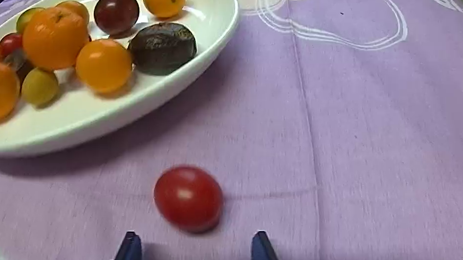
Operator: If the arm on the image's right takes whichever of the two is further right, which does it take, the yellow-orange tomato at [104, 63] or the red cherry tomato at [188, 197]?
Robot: the red cherry tomato
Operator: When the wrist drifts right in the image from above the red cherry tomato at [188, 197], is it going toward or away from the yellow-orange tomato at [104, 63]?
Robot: away from
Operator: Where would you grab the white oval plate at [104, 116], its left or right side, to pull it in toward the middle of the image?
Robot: right
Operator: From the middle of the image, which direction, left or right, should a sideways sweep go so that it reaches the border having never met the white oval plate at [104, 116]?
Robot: right
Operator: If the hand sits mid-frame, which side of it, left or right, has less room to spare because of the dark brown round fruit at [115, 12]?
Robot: left
